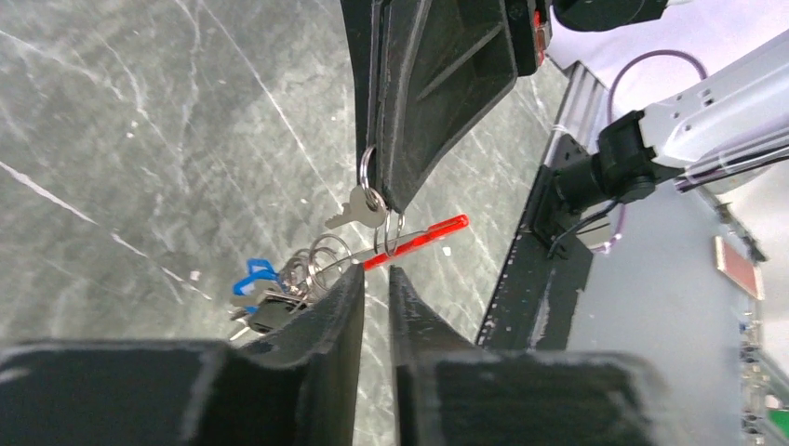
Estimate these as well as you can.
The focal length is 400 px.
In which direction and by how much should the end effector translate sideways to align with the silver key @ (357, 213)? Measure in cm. Approximately 0.5 centimeters left.
